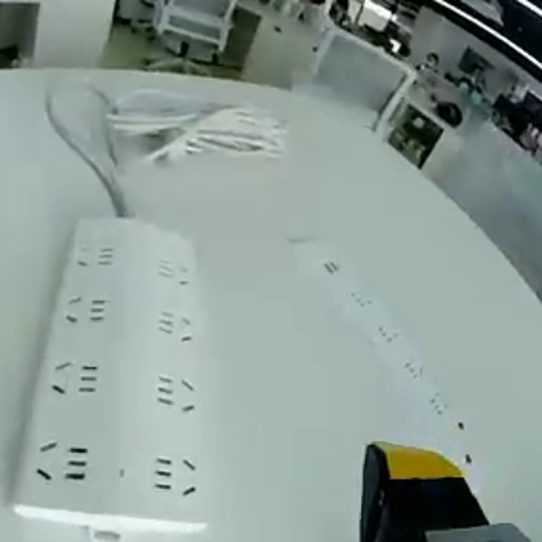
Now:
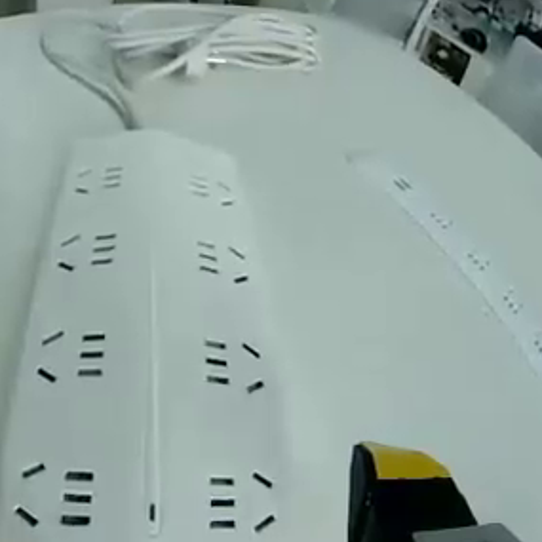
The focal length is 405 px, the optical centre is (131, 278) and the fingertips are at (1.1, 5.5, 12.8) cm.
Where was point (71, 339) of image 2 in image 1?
[75, 368]
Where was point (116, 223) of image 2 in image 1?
[107, 292]
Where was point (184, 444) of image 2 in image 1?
[142, 437]
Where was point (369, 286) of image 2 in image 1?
[286, 349]
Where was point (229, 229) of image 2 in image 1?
[183, 302]
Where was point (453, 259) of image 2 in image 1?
[365, 332]
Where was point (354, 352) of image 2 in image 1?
[266, 395]
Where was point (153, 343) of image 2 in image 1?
[127, 375]
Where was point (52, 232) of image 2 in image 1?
[61, 293]
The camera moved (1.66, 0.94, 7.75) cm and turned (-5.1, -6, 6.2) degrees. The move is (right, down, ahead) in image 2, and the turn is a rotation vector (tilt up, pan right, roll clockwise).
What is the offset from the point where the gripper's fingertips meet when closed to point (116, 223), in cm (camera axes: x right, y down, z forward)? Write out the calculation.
In image 1: (107, 292)
Lens distortion: small
Corrected for the turn = (107, 292) rotated by (5.1, 6, -6.2) degrees = (149, 256)
Disparity in x = 149 − 116 = 33 px
Pixels from centre = 149 − 131 = 18 px
Depth = (focal length × move right − pixels from centre × move ahead) ÷ disparity = (405 × 1.66 − 18 × 7.75) ÷ 33 = (672.3 − 139.5) ÷ 33 = 532.8 ÷ 33 = 16.1 cm
Right of the camera = (x − centre x) × depth ÷ focal length = (116 − 131) × 16.1 ÷ 405 = -0.6 cm
Down from the camera = (y − centre y) × depth ÷ focal length = (223 − 278) × 16.1 ÷ 405 = -2.2 cm
Offset = (right, down, depth) − fingertips = (-0.6, -2.2, 16.1) − (1.1, 5.5, 12.8) = (-1.7, -7.7, 3.3) cm
If I closed now, would that point be between the fingertips? no
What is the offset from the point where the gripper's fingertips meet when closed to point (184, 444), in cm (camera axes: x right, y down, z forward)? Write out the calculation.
In image 1: (142, 437)
Lens distortion: large, but it has little effect on this depth
Corrected for the turn = (142, 437) rotated by (5.1, 6, -6.2) degrees = (199, 394)
Disparity in y = 394 − 444 = -50 px
Pixels from centre = 394 − 278 = 116 px
Depth = (focal length × move down − pixels from centre × move ahead) ÷ disparity = (405 × 0.94 − 116 × 7.75) ÷ (-50) = (380.7 − 899) ÷ (-50) = -518.3 ÷ (-50) = 10.4 cm
Right of the camera ≈ 1.4 cm
Down from the camera ≈ 4.6 cm
Offset = (right, down, depth) − fingertips = (1.4, 4.6, 10.4) − (1.1, 5.5, 12.8) = (0.3, -0.9, -2.4) cm
If I closed now, would that point be between the fingertips? yes
